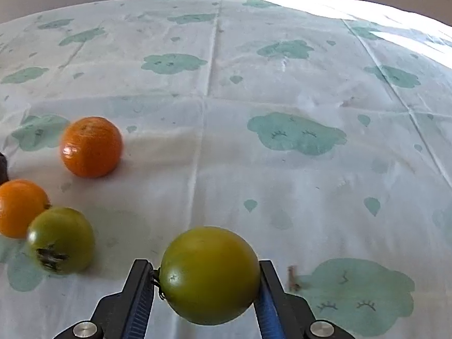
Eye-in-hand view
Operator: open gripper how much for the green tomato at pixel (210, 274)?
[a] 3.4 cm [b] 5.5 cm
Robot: [a]
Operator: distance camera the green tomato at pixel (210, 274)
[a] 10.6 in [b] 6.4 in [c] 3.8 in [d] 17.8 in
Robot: [c]
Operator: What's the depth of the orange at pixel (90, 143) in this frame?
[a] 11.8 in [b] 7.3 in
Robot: [b]
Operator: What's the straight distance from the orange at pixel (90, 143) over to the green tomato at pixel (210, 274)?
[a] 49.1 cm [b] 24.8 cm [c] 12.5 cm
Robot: [c]
